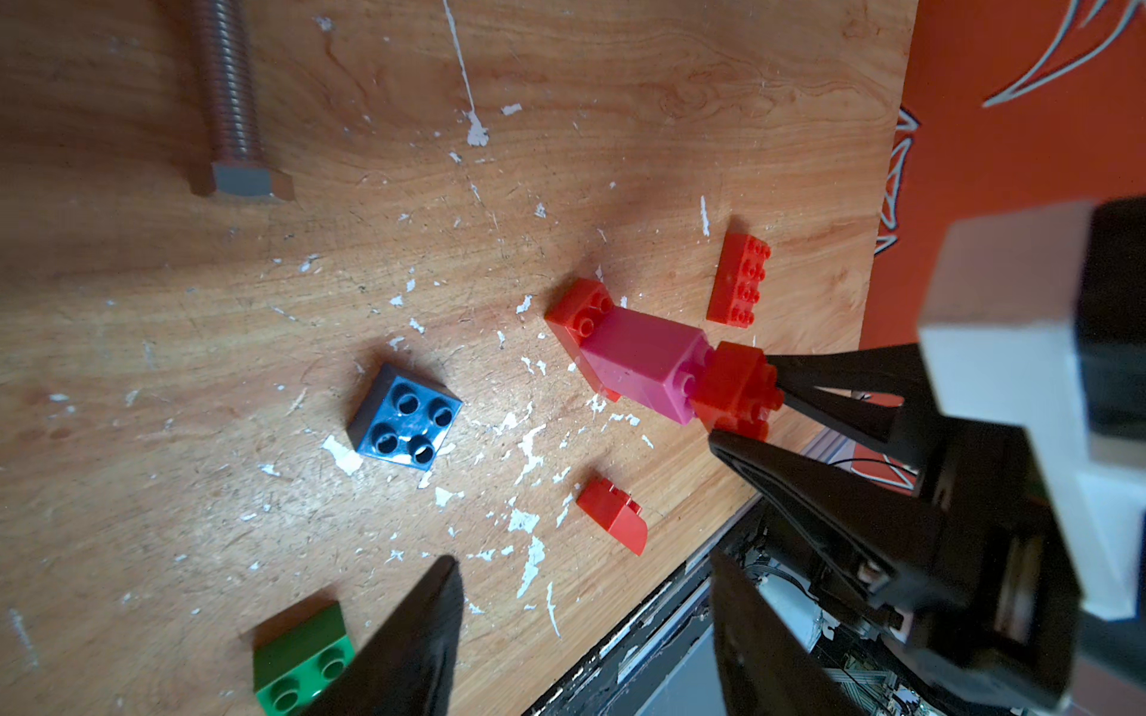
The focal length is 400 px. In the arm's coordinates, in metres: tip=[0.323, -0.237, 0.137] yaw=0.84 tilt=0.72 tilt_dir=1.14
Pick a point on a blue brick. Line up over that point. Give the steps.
Blue brick: at (407, 411)
Going straight down, the gripper lands at: (426, 425)
Gap right in the picture ≈ -0.008 m
Gap up in the picture ≈ 0.009 m
Picture right, in the arm's axes = (cos(yaw), sin(yaw)) = (cos(0.84), sin(0.84)) = (0.667, 0.745)
Picture up, in the arm's axes = (-sin(yaw), cos(yaw)) = (-0.745, 0.667)
Move = gap right * picture right + gap up * picture up = -0.008 * (0.667, 0.745) + 0.009 * (-0.745, 0.667) = (-0.012, 0.000) m
New position = tip + move = (0.323, -0.237) + (-0.012, 0.000) = (0.311, -0.237) m
Length of the move = sqrt((-0.012)^2 + 0.000^2) = 0.012 m
Lined up before moving (within 0.02 m)? 0.012 < 0.02, so yes
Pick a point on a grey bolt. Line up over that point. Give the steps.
Grey bolt: at (240, 172)
Going straight down, the gripper lands at: (426, 425)
Gap right in the picture ≈ -0.045 m
Gap up in the picture ≈ 0.089 m
Picture right, in the arm's axes = (cos(yaw), sin(yaw)) = (cos(0.84), sin(0.84)) = (0.667, 0.745)
Picture up, in the arm's axes = (-sin(yaw), cos(yaw)) = (-0.745, 0.667)
Move = gap right * picture right + gap up * picture up = -0.045 * (0.667, 0.745) + 0.089 * (-0.745, 0.667) = (-0.096, 0.026) m
New position = tip + move = (0.323, -0.237) + (-0.096, 0.026) = (0.227, -0.211) m
Length of the move = sqrt((-0.096)^2 + 0.026^2) = 0.099 m
Lined up before moving (within 0.02 m)? 0.099 >= 0.02, so no
